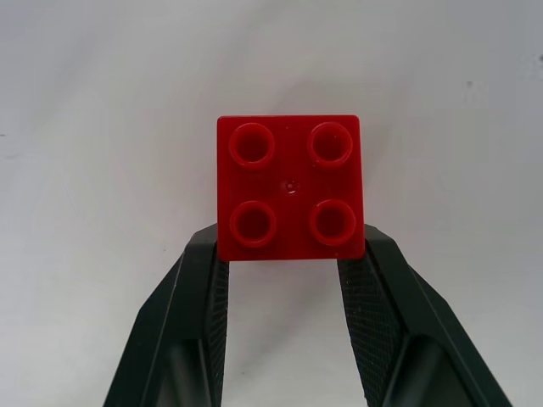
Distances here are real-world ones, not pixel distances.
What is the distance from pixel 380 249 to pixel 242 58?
0.265 feet

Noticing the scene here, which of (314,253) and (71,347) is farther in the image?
(71,347)

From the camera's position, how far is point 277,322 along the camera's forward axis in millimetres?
79

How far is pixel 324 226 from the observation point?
0.078 meters

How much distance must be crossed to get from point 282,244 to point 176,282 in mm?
24

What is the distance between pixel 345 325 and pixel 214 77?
0.290 feet

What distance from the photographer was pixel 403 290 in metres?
0.064

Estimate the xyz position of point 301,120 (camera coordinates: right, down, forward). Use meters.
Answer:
(0.008, -0.020, 0.080)

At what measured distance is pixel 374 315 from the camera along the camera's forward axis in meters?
0.069

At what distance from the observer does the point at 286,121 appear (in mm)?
80

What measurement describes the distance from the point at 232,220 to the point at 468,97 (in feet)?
0.314

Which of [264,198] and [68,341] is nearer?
[264,198]

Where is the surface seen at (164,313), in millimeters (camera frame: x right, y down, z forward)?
(-19, 21, 63)

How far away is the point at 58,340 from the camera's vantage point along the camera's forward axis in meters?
0.113

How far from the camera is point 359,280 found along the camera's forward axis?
8.0 cm

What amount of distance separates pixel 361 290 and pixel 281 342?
22 mm

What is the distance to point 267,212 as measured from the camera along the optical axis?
0.239 feet

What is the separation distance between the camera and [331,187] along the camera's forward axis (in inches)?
3.11

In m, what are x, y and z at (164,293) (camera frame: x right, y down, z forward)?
(-0.020, 0.018, 0.067)

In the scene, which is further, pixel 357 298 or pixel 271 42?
pixel 271 42
